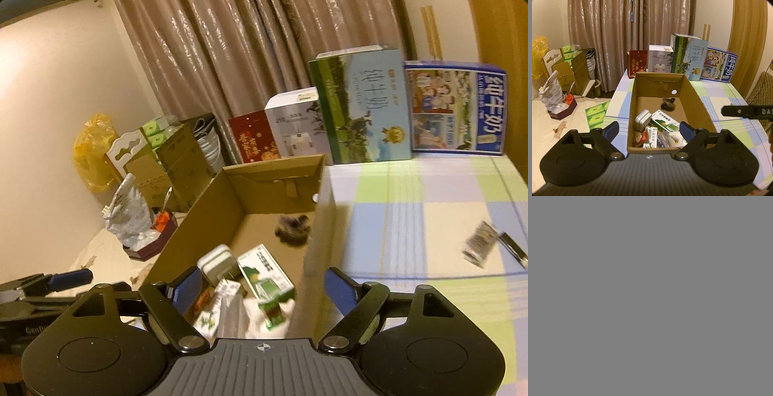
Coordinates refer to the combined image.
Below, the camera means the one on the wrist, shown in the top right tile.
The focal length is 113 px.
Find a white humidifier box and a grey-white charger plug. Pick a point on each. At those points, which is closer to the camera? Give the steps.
White humidifier box: at (660, 60), depth: about 61.1 cm
Grey-white charger plug: at (643, 119), depth: about 34.8 cm
Comparison: 34.8 < 61.1
Closer to the camera: grey-white charger plug
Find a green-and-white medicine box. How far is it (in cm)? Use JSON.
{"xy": [664, 120], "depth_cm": 38.8}
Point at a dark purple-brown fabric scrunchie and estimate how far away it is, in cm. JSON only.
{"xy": [668, 104], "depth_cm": 46.8}
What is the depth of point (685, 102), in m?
0.46
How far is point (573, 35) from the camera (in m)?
1.27
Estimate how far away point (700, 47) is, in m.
0.56
